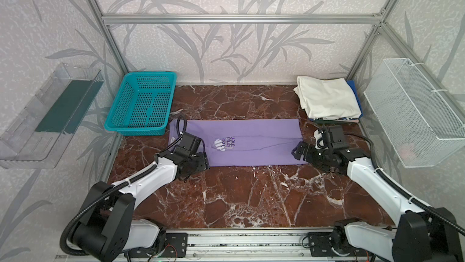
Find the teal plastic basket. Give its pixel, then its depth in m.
(143, 106), 1.143 m
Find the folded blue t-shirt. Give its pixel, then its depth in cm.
(352, 83), 120.3 cm
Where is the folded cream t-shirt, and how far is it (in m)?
(333, 98), 1.061 m
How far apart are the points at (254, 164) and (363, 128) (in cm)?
60.5
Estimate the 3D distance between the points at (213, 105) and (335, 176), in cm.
63.5
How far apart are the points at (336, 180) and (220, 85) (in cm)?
72.2
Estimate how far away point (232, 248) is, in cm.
75.4
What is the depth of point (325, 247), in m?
0.743
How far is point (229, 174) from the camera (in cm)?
91.7
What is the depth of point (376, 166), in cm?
56.0
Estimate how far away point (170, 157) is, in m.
0.642
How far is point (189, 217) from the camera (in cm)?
81.2
